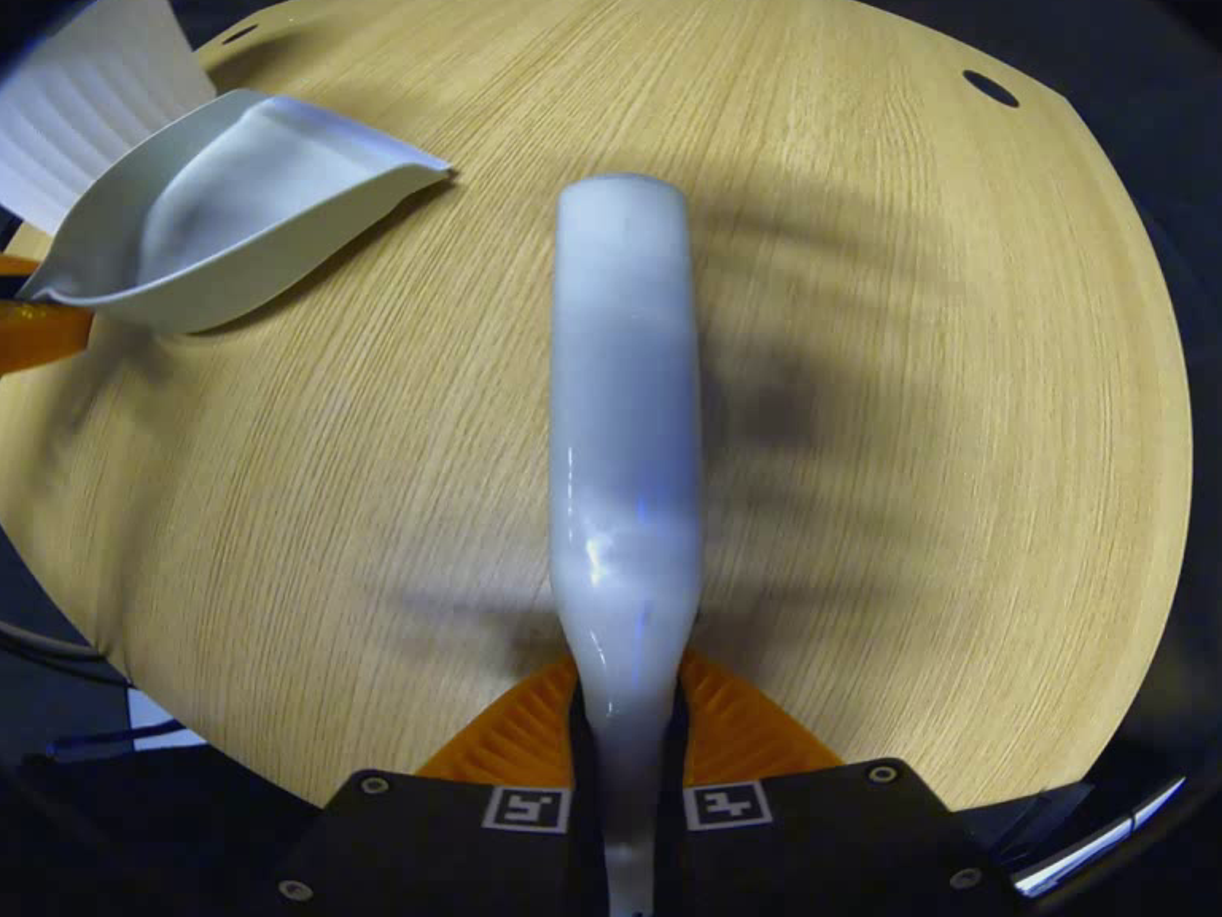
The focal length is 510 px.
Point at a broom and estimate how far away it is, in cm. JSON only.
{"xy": [622, 405], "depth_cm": 11.9}
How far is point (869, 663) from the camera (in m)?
0.140
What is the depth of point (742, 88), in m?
0.199
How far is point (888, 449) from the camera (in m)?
0.156
